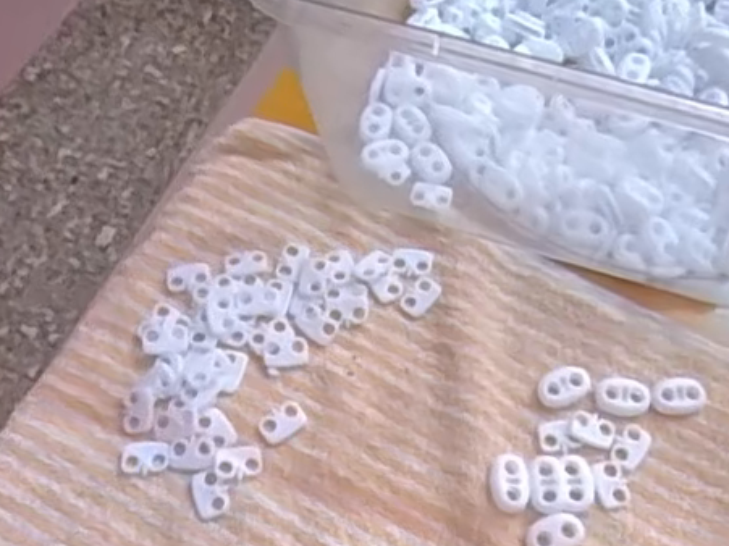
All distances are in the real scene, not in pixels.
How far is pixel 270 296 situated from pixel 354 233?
49mm

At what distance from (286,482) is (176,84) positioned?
855 millimetres

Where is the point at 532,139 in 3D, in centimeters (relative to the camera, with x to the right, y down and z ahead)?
(7.8, -6.2, 42.2)

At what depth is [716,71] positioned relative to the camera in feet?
1.384

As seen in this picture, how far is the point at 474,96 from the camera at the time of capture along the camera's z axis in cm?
43.2

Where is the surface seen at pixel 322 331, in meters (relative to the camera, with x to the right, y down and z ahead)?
(-0.018, 0.025, 0.386)

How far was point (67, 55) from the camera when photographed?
45.18 inches

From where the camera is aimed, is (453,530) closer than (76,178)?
Yes

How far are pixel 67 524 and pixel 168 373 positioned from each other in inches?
2.65

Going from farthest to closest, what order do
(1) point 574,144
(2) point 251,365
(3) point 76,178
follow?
1. (3) point 76,178
2. (1) point 574,144
3. (2) point 251,365

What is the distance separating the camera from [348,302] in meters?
0.393

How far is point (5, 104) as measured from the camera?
3.624ft

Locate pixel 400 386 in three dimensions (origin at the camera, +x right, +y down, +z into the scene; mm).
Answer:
(15, 47, 375)

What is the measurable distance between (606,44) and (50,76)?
85.4 centimetres

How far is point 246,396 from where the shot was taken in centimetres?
37.2

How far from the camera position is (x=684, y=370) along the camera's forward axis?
1.227 feet

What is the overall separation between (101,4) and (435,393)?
0.978m

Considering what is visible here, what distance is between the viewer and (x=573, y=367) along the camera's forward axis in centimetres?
37.0

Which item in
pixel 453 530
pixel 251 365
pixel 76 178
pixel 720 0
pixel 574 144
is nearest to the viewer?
pixel 453 530

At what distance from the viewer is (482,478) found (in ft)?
1.147

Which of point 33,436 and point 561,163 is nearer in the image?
point 33,436

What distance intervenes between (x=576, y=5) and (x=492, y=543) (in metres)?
0.272

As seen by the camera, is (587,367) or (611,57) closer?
(587,367)
